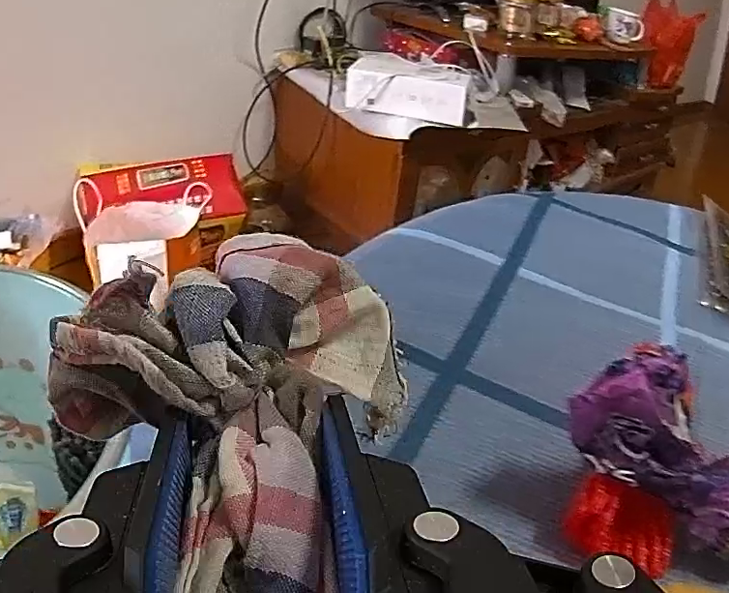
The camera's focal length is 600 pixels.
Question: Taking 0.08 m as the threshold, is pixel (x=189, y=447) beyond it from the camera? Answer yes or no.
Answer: Yes.

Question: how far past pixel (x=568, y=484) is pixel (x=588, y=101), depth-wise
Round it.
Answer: 1.38 m.

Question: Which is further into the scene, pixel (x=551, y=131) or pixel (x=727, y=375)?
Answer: Pixel (x=551, y=131).

